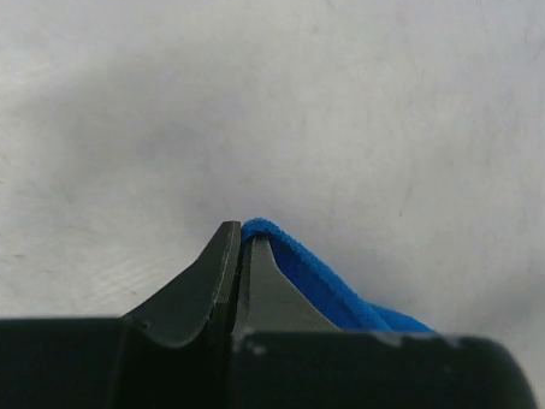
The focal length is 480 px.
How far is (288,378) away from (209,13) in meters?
0.27

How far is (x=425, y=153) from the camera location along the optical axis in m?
0.34

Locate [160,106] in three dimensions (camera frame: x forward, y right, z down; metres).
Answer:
(0.261, -0.063, -0.055)

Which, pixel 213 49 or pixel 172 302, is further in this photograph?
pixel 213 49

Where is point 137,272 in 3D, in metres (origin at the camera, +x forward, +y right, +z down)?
(0.271, -0.077, 0.039)

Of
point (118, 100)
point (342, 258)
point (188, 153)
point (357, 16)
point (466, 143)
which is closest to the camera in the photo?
point (118, 100)

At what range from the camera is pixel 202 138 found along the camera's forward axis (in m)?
0.27

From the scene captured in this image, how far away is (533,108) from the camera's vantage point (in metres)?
0.39

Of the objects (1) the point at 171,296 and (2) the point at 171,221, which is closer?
(1) the point at 171,296

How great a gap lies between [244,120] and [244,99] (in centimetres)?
1.3

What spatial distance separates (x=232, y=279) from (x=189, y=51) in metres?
0.20

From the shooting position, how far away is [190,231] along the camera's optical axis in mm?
280

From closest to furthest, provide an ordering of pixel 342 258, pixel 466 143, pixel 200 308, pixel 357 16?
pixel 200 308 < pixel 357 16 < pixel 342 258 < pixel 466 143

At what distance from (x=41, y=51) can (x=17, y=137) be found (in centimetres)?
4.6

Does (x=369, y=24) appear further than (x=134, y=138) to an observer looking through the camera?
Yes

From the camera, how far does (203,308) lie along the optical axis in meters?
0.08

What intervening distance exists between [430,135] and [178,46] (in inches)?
7.51

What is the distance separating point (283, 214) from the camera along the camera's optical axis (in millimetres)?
304

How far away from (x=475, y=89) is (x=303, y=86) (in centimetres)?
14.7

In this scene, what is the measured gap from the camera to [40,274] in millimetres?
249

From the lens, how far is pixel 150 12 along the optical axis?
0.25 m

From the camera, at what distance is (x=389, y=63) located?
320 mm

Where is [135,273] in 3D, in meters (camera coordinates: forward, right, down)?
(0.271, -0.079, 0.039)
